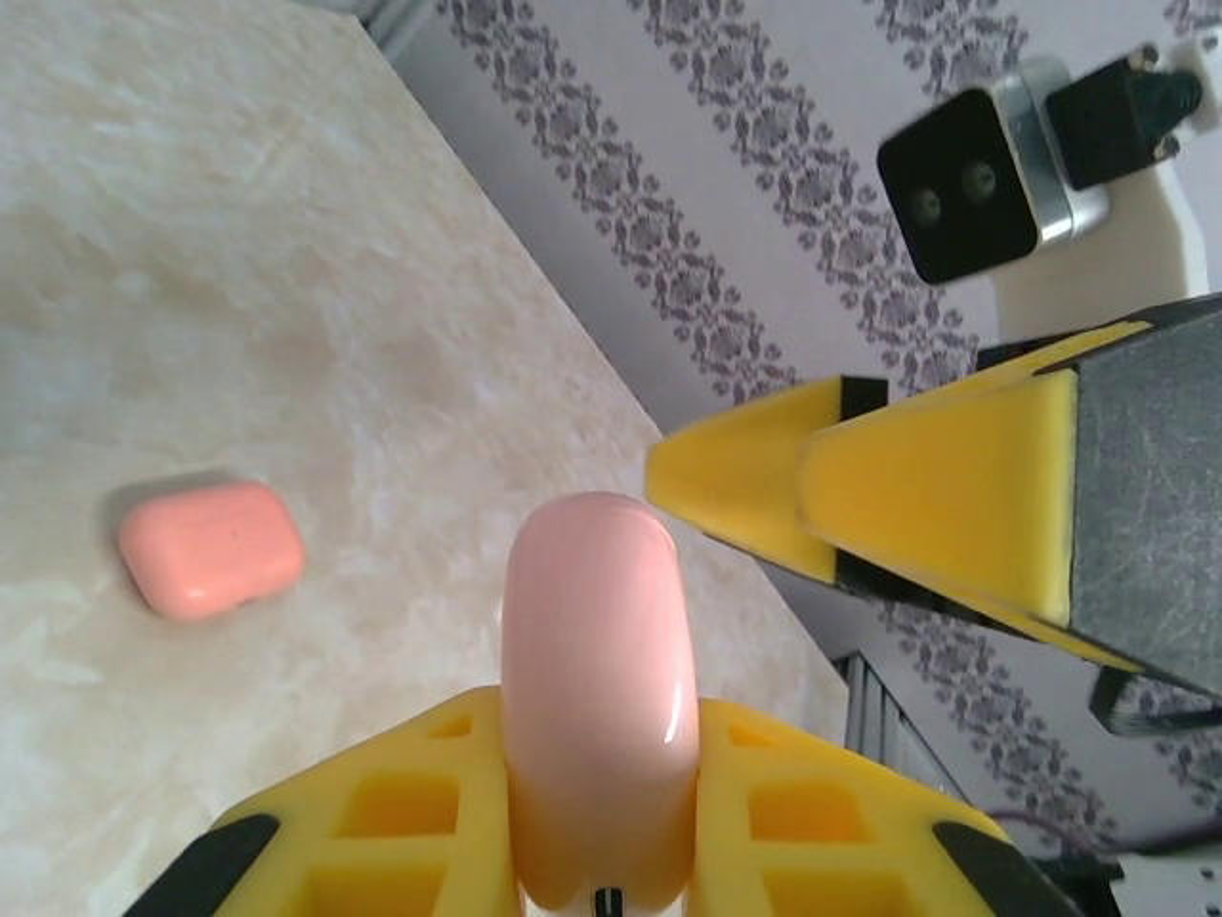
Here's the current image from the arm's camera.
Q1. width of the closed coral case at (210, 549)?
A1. approx. 5.7 cm

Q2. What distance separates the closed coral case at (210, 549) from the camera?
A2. approx. 25.4 cm

